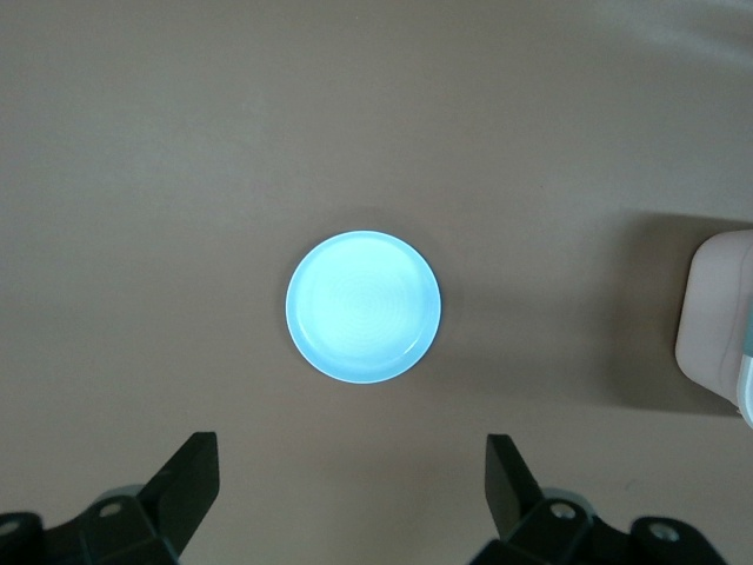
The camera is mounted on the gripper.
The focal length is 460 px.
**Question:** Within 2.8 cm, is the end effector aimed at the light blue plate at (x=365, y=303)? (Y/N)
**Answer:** Y

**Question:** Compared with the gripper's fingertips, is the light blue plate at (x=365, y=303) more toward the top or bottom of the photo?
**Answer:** The light blue plate at (x=365, y=303) is nearer the top of the photo than the gripper's fingertips.

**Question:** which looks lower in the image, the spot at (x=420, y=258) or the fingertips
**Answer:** In the image, the fingertips appear lower than the spot at (x=420, y=258).

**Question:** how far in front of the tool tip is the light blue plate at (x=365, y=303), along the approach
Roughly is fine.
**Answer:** I'd say 40 cm.

